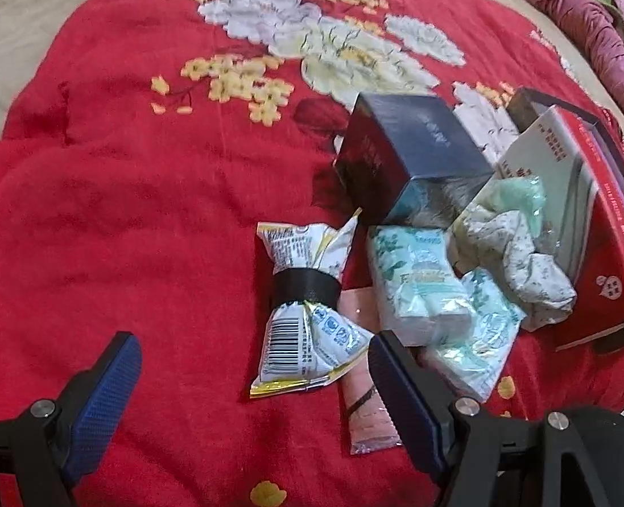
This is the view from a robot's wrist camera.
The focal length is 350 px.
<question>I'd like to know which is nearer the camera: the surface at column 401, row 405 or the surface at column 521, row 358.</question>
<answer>The surface at column 401, row 405.</answer>
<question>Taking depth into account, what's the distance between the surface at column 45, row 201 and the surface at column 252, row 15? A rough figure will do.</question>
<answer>0.30 m.</answer>
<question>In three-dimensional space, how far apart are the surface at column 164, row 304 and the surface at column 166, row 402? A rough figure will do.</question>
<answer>0.05 m.</answer>
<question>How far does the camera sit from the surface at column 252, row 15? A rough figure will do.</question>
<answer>0.33 m.</answer>
